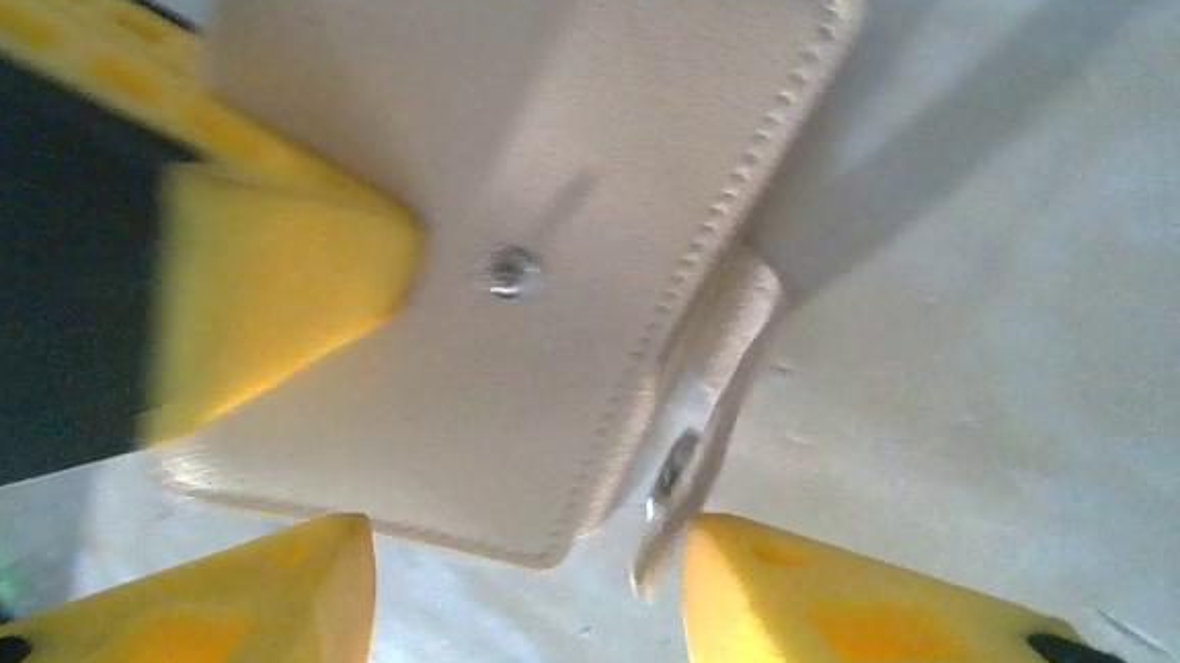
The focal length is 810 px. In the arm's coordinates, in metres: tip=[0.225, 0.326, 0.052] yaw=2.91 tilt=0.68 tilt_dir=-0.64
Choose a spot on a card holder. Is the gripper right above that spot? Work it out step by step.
Card holder: pixel (524, 159)
Where the gripper would land: (690, 428)
Gap right in the image ≈ -0.011 m
Gap up in the image ≈ 0.044 m
Image right, in the arm's axes = (cos(yaw), sin(yaw)) = (cos(2.91), sin(2.91)) = (-0.973, 0.230)
Image up, in the arm's axes = (-sin(yaw), cos(yaw)) = (-0.230, -0.973)
Move = gap right × image right + gap up × image up = -0.011 × (-0.973, 0.230) + 0.044 × (-0.230, -0.973) = (0.001, -0.045) m
Target = tip + move = (0.225, 0.326) + (0.001, -0.045) = (0.226, 0.281) m
Length of the move = √(0.001² + (-0.045)²) = 0.045 m
Lined up (within 0.02 m)? 0.045 ≥ 0.02, so no
